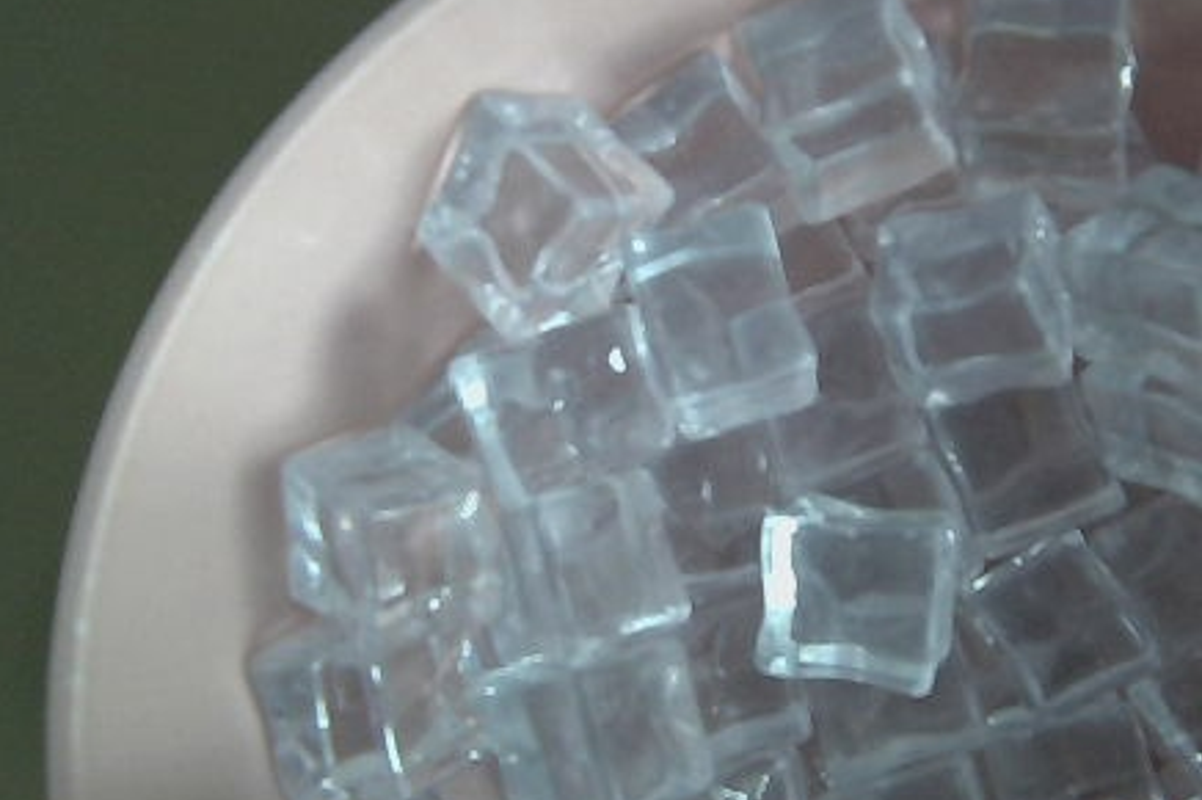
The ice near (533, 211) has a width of 1 inch.
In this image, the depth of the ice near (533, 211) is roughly 6 inches.
